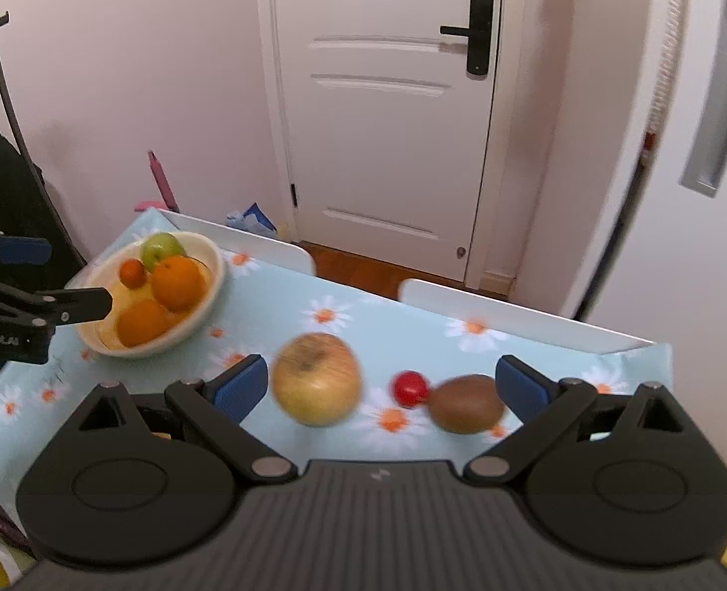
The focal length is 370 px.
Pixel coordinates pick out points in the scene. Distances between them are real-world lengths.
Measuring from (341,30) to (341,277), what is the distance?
0.962 meters

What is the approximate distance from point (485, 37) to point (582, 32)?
0.427 metres

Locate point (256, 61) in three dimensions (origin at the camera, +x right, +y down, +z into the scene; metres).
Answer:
(-0.396, -0.828, 1.104)

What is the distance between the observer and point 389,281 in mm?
1519

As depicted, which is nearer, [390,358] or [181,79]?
[390,358]

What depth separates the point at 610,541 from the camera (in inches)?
1.37

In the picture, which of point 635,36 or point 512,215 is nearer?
point 635,36

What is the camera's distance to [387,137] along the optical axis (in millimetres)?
1180

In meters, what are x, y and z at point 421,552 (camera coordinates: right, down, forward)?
(0.007, 0.034, 0.040)

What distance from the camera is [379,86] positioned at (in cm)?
106.4

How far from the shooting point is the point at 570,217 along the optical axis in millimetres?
472

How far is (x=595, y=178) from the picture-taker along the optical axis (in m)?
0.343

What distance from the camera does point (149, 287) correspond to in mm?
410

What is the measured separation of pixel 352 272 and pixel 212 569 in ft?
5.045

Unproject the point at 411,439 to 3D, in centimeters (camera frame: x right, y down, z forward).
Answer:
(3.8, 11.7, 28.5)

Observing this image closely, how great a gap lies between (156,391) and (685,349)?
0.619 metres

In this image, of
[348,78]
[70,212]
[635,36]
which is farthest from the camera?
[348,78]

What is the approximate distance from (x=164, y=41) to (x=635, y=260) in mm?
1159

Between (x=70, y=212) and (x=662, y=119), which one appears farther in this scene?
(x=70, y=212)

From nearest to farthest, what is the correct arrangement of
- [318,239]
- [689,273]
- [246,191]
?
[689,273] < [246,191] < [318,239]

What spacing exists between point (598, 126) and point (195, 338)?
0.527 meters

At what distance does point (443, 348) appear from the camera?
1.138 feet

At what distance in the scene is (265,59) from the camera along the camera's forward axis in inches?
44.16
